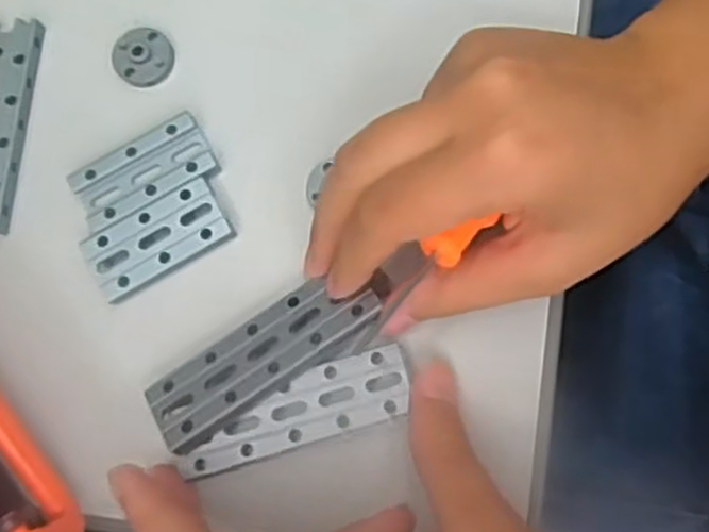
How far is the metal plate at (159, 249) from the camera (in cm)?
28.5
